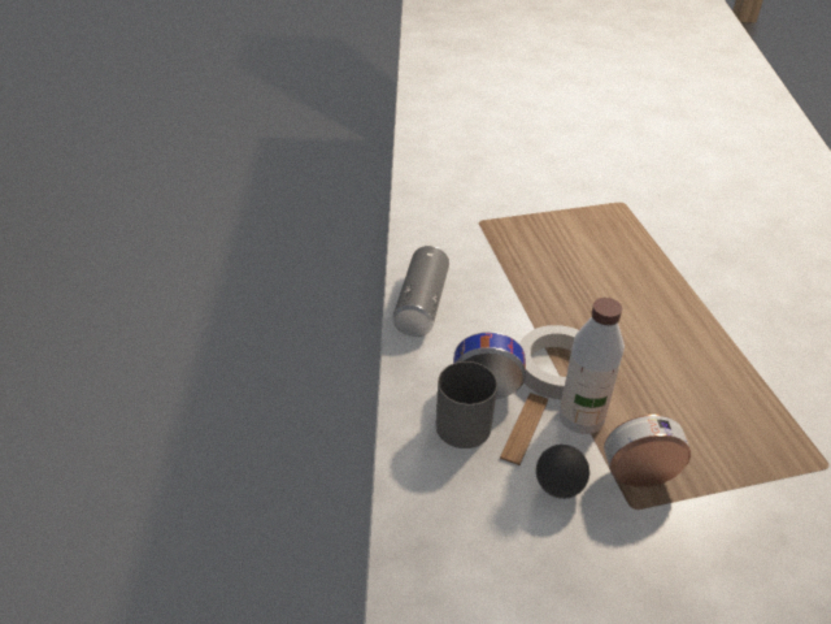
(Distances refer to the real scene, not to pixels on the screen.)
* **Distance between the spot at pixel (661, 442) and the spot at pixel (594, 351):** 11.4 cm
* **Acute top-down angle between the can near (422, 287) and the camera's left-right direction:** 79°
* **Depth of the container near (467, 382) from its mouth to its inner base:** 7.1 cm
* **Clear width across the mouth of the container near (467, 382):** 6.3 cm
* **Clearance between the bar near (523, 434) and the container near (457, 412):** 2.1 cm
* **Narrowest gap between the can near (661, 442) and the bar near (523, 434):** 8.5 cm
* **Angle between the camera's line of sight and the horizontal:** 42°
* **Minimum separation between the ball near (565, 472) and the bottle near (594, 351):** 5.4 cm
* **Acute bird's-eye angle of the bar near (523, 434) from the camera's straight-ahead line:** 23°
